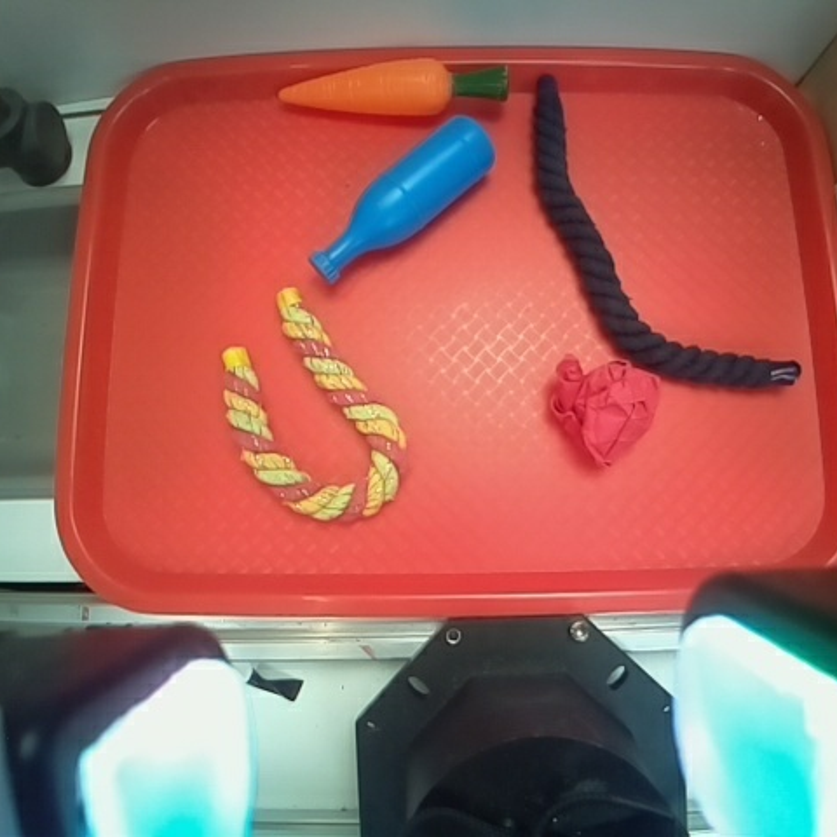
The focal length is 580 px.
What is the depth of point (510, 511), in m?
0.296
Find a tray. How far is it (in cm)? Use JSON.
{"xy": [164, 208], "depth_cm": 31.2}
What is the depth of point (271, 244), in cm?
31.0
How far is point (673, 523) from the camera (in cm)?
29.8
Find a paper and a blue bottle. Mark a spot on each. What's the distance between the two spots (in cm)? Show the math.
Paper: at (607, 410), depth ≈ 26.6 cm
Blue bottle: at (405, 197), depth ≈ 29.1 cm
Gap across the image ≈ 14.6 cm
Depth gap = 29.1 - 26.6 = 2.5 cm
Straight-line distance = √(gap across the image² + depth gap²) = √(14.6² + 2.5²) = 14.8 cm
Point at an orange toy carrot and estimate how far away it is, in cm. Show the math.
Pixel: (389, 86)
Edge pixels: (288, 86), (506, 86)
Size in the image = 506 - 288 = 218 px
Real size ≈ 12.2 cm
Depth = focal length × real size / size in the image = 580 × 12.2 / 218 = 32.5 cm
